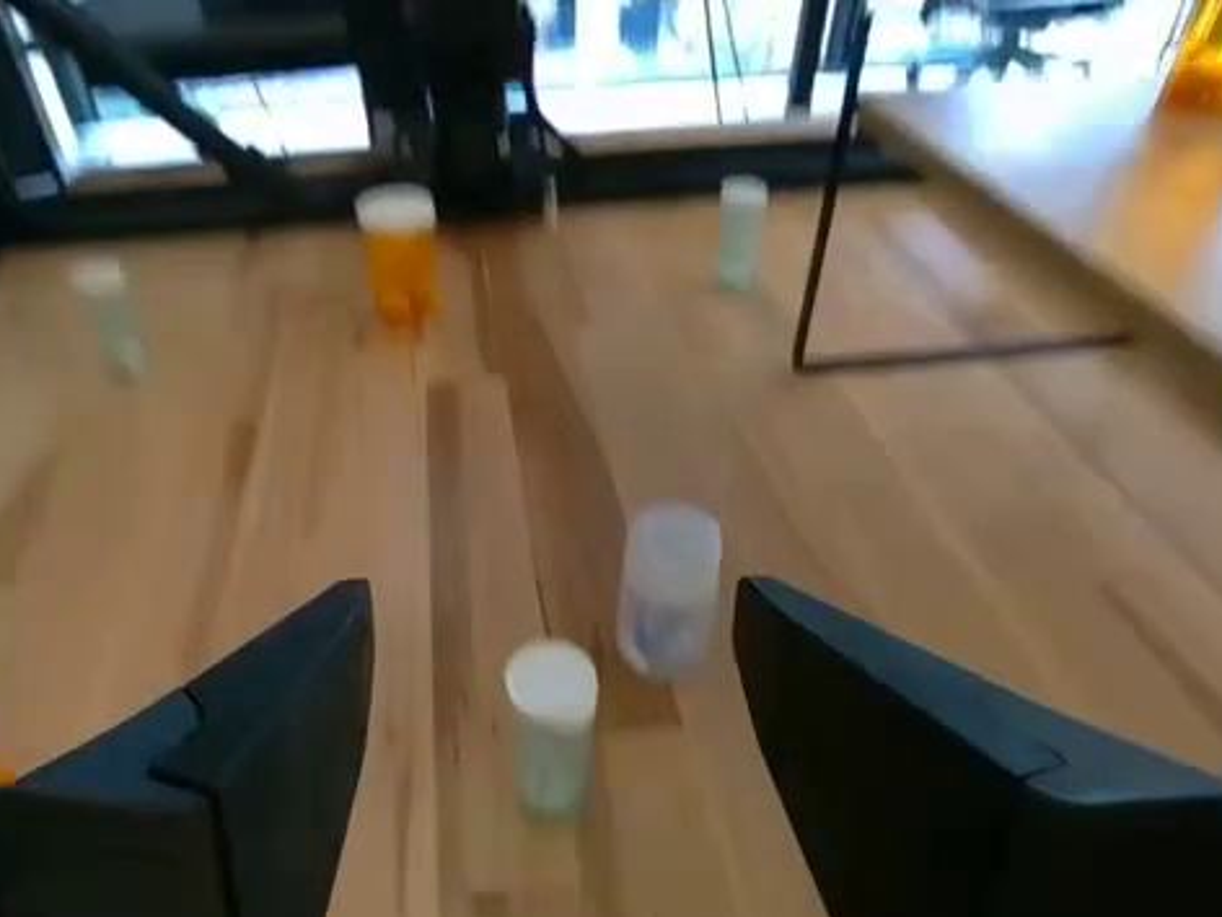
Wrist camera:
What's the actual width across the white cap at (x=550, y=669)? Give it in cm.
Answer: 2.6cm
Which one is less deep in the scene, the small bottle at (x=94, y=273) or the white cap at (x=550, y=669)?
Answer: the white cap
